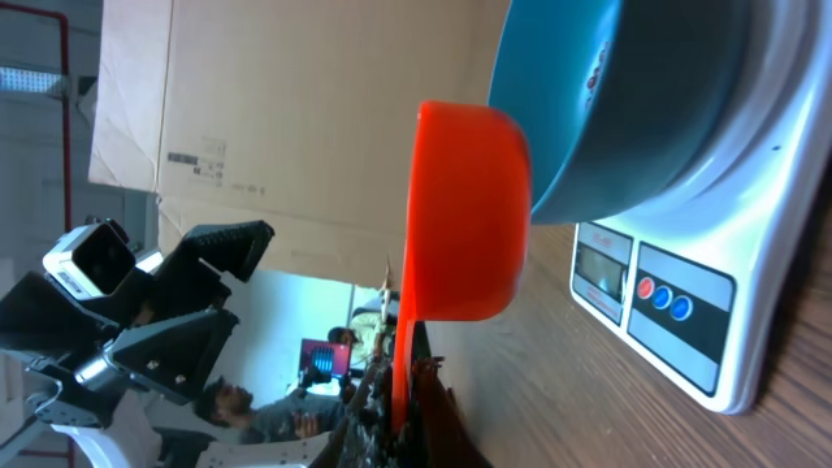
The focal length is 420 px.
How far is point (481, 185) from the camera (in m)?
0.096
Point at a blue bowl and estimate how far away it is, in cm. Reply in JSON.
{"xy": [616, 69], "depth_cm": 13.7}
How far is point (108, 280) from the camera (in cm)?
30.1
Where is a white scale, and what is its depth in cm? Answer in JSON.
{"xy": [680, 261], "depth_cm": 20.3}
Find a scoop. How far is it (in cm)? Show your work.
Location: (469, 200)
Endpoints: (405, 265), (518, 276)
Span in the image = sqrt((518 - 405)^2 + (276 - 265)^2) = 114 px
Physical span: about 2.7 cm
Depth = focal length * physical span / span in the image = 420 * 2.7 / 114 = 9.9 cm
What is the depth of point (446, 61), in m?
0.953
